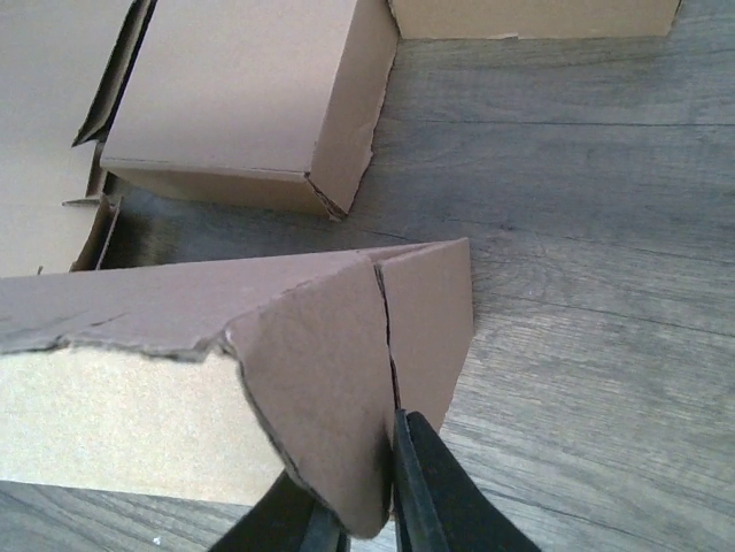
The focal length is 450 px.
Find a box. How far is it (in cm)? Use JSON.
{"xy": [422, 17], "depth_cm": 32.3}
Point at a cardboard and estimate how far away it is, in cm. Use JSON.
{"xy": [250, 104], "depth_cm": 30.0}
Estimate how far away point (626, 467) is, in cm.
23.3
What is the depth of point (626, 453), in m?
0.235
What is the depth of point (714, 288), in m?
0.240
